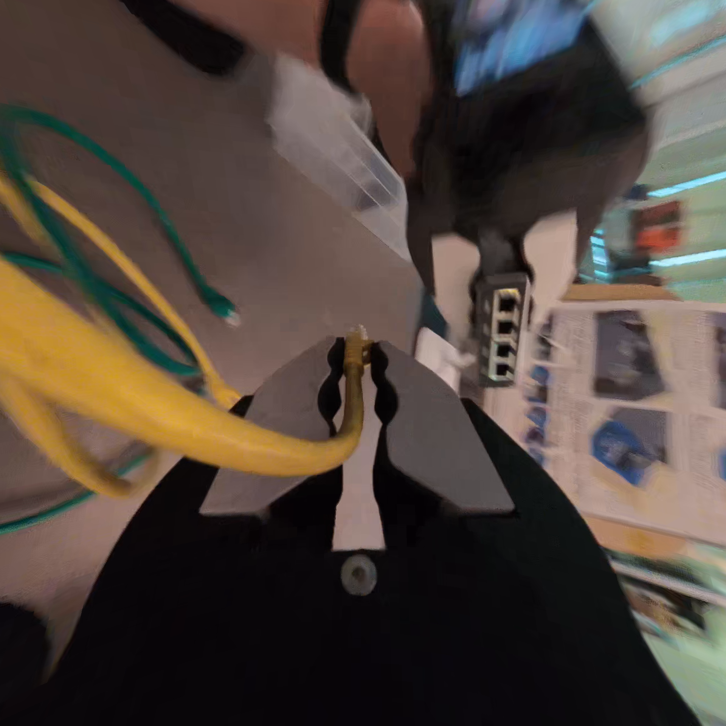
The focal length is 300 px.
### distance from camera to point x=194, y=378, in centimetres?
26.2 cm

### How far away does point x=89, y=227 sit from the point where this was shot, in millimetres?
205 mm

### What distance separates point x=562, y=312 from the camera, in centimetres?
43.8 cm

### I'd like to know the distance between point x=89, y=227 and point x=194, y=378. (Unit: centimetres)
12.5 cm

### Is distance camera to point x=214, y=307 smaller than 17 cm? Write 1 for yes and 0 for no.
0

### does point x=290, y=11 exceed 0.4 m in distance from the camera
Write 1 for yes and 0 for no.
0

